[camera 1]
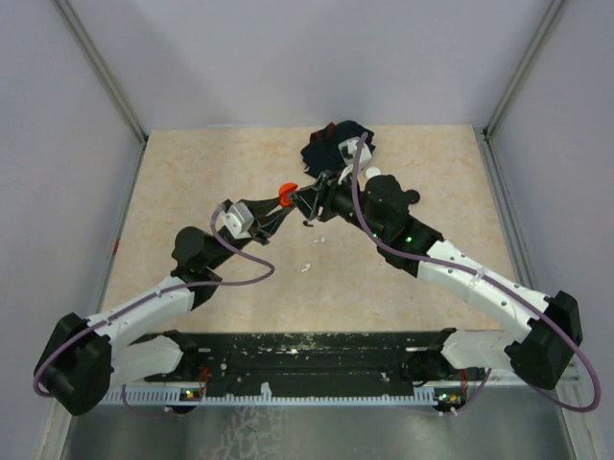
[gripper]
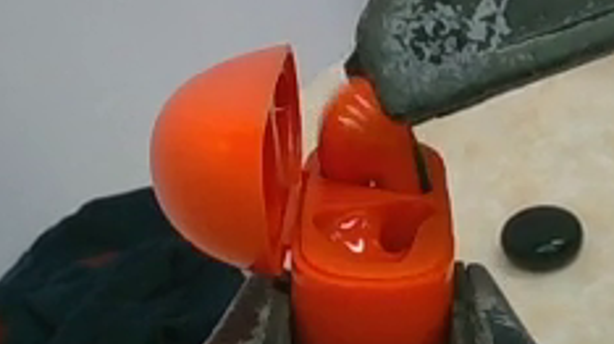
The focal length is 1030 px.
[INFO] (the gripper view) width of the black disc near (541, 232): 1.8in.
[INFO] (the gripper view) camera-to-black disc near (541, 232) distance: 24.0in.
